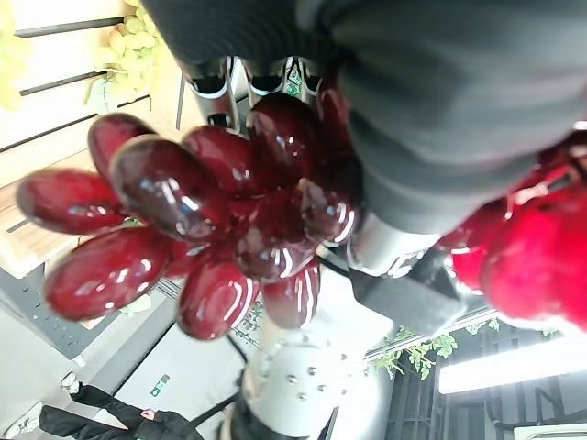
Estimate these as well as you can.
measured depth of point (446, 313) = 0.128 metres
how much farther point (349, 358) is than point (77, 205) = 0.094 metres
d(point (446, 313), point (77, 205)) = 0.148 metres
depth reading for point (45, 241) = 0.334 metres
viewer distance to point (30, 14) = 0.275 metres
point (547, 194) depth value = 0.079 metres
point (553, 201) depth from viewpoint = 0.078 metres
